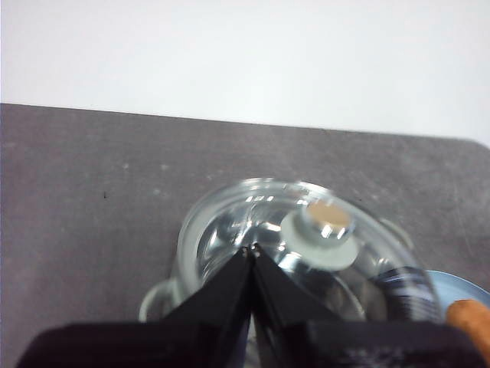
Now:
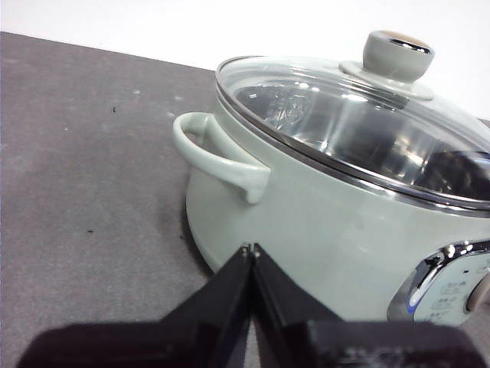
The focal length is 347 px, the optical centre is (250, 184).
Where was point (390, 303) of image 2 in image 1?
out of view
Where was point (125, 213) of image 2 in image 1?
hidden
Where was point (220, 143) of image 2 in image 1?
hidden
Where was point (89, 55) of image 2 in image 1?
[81, 122]
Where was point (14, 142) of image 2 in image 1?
[18, 254]
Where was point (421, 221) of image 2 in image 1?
out of view
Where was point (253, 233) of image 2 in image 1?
out of view
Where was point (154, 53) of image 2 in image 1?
[143, 107]
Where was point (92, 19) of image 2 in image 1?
[82, 84]
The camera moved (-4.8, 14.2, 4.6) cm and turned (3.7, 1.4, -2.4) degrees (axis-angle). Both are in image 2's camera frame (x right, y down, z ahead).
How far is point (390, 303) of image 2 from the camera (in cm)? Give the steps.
Match in image 1: out of view, so can't triangulate
Depth by eye ≈ 20.3 cm
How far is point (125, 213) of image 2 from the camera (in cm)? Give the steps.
Match in image 1: hidden, so can't triangulate
Depth by eye ≈ 31.1 cm
